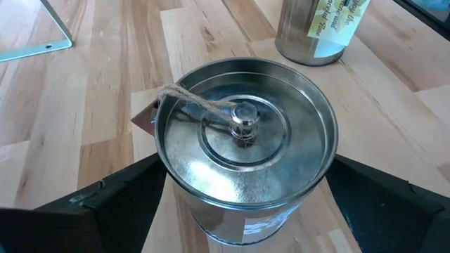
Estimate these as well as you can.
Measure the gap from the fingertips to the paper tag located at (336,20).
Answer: Distance is 6.3 inches.
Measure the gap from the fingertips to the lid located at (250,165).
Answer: Distance is 0.6 inches.
